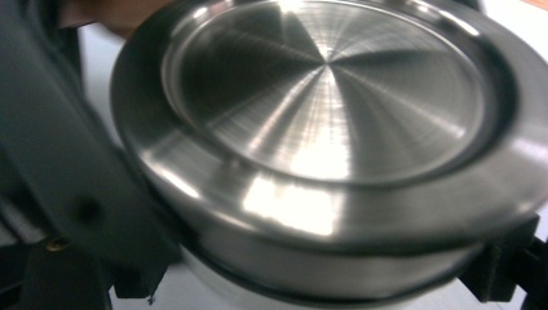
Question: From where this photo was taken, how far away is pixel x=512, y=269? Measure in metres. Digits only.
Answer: 0.055

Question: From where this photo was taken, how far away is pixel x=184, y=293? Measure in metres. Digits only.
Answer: 0.164

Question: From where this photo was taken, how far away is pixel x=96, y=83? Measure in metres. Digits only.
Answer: 0.295

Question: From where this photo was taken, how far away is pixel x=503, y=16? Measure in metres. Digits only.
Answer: 0.324

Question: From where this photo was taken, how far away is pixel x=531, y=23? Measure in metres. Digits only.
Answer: 0.310

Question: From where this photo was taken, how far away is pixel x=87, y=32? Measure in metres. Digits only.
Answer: 0.351

